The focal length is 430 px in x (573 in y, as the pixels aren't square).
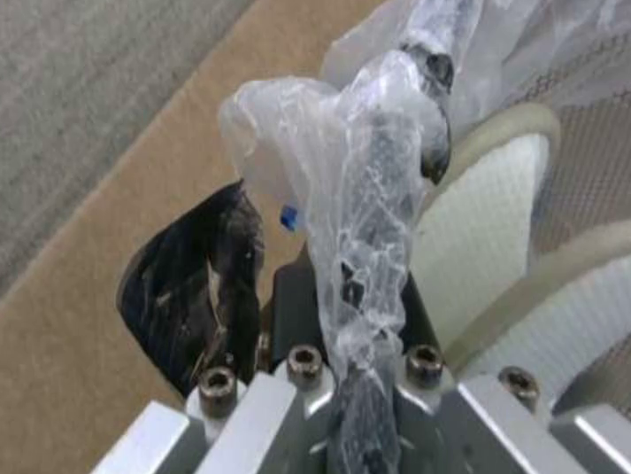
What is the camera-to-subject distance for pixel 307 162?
10.9 centimetres

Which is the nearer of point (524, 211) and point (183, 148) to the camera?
point (524, 211)

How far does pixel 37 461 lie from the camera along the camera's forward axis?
348mm

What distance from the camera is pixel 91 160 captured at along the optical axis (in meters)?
0.49

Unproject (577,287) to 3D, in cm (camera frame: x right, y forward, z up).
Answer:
(8.3, 13.9, -1.2)

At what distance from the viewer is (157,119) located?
54.3cm

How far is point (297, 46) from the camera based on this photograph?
0.67 meters

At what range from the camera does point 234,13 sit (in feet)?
2.21

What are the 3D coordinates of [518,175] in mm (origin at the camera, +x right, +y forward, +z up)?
(65, 142, 15)

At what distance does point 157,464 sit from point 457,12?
99 millimetres

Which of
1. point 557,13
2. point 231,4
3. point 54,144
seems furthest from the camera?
point 231,4

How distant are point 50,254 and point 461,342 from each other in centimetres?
43.1

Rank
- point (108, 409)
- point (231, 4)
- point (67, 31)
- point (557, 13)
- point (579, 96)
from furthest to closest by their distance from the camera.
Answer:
point (231, 4) → point (67, 31) → point (108, 409) → point (579, 96) → point (557, 13)

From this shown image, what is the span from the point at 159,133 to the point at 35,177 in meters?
0.14

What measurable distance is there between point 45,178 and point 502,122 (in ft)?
1.60

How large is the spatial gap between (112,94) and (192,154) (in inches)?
4.86

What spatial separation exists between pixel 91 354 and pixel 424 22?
0.40 meters

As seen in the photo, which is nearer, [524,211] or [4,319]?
[524,211]

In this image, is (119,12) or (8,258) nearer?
(8,258)

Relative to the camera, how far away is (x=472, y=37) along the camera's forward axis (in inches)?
4.43

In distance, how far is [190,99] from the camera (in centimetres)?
57.2

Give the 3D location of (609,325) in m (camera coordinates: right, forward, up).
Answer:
(0.097, 0.145, -0.022)

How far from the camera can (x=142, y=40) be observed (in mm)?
602
